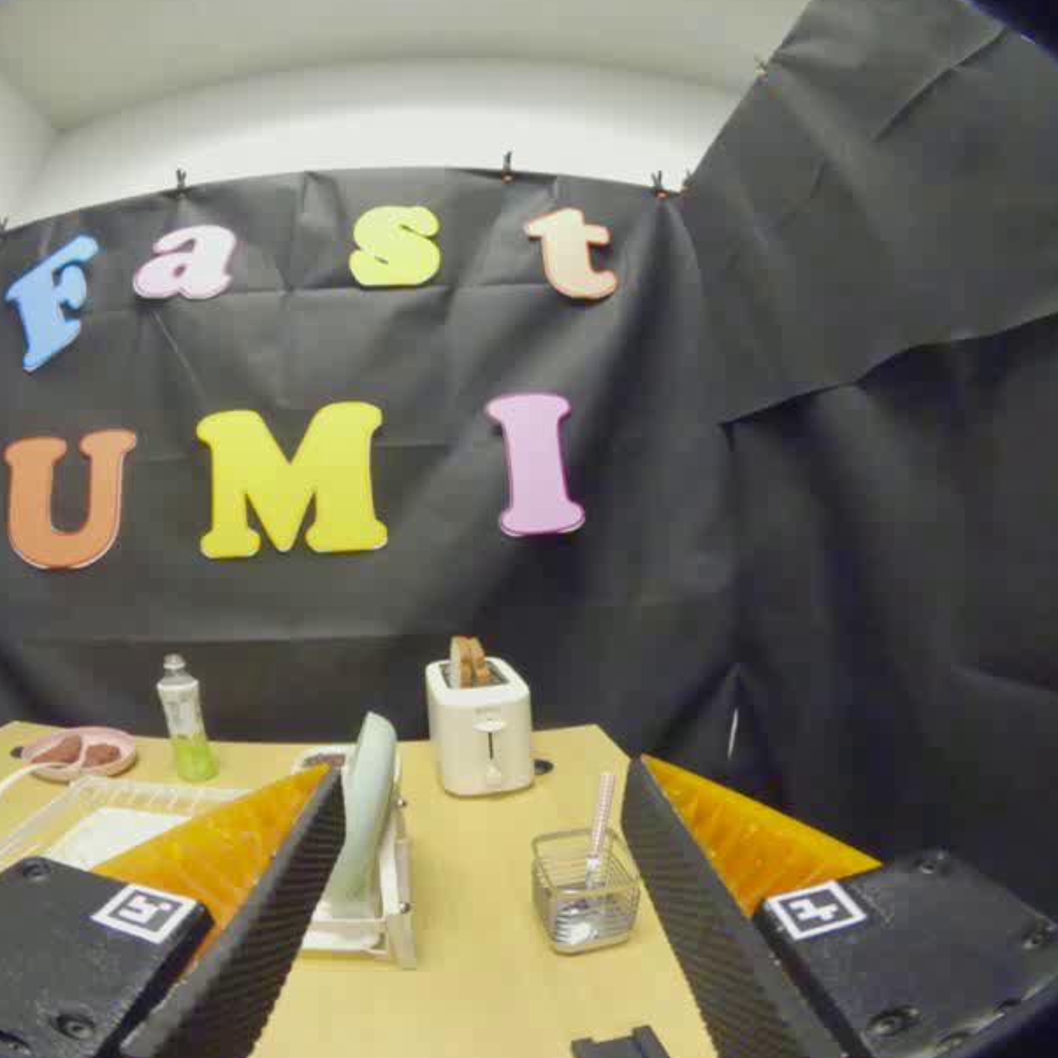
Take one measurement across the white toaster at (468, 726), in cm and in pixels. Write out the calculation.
True span ~ 12.8 cm
Edges: (428, 730), (530, 721)
Span in pixels = sqrt((530 - 428)**2 + (730 - 721)**2) = 102 px
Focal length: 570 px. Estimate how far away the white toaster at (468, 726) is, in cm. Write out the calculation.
Distance from the camera = focal length * true span / span in pixels = 570 * 12.8 / 102 = 71.5 cm
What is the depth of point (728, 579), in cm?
108.9
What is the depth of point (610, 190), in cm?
109.9
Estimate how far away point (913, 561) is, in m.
0.58
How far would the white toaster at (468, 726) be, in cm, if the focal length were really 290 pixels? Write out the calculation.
Distance from the camera = focal length * true span / span in pixels = 290 * 12.8 / 102 = 36.4 cm
